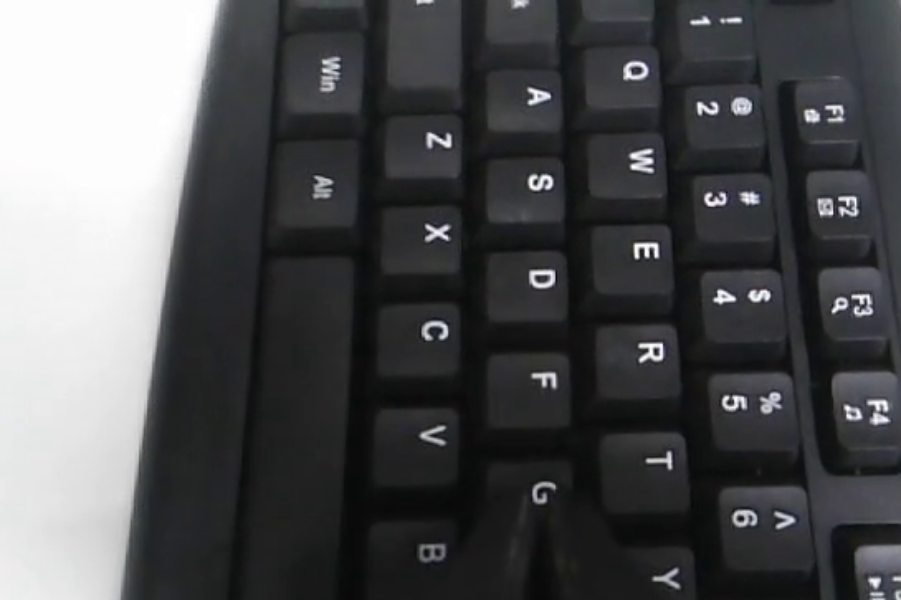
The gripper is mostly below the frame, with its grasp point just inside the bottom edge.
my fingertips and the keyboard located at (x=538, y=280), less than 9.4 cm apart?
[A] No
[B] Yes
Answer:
[B] Yes
